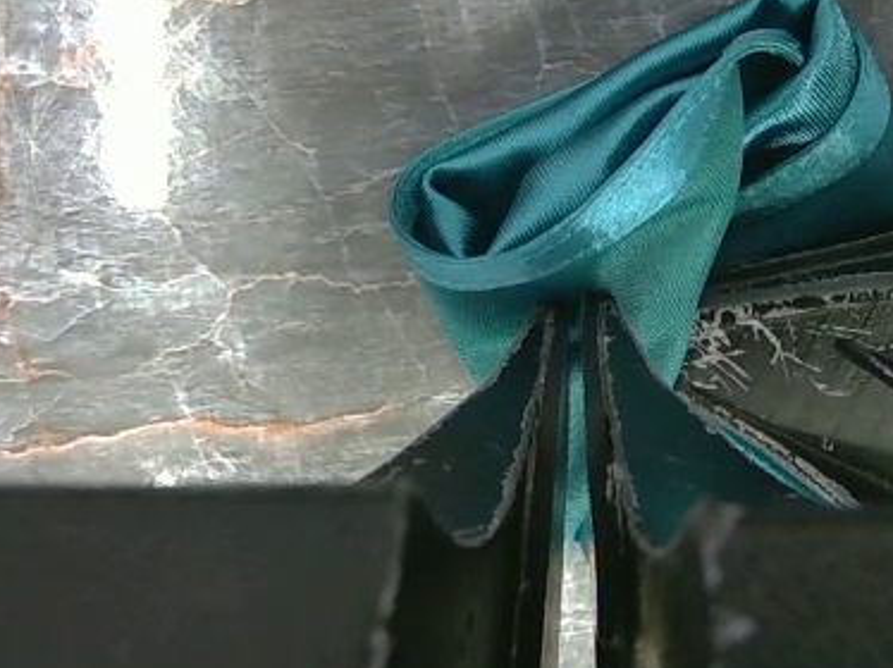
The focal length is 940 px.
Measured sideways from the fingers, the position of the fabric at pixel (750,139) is 0.026 metres to the right.
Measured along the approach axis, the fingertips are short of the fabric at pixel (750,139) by 0.015 metres.
